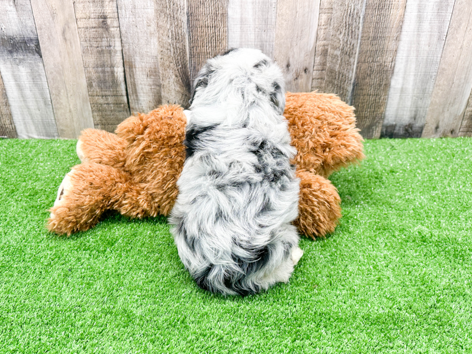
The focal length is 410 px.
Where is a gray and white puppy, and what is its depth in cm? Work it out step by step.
Position in the image: (237, 177)
Edges: (237, 293), (239, 48)
Apparent size = sqrt((239 - 237)^2 + (293 - 48)^2) = 245 px
Physical size ≈ 27.6 cm
Distance = focal length * physical size / apparent size = 410 * 27.6 / 245 = 46.2 cm
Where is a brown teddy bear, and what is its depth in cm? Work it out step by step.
Position in the image: (160, 164)
Edges: (61, 183), (360, 145)
Apparent size = sqrt((360 - 61)^2 + (183 - 145)^2) = 301 px
Physical size ≈ 40.8 cm
Distance = focal length * physical size / apparent size = 410 * 40.8 / 301 = 55.6 cm
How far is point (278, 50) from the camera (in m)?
0.657
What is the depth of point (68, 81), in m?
0.685
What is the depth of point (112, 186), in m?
0.556
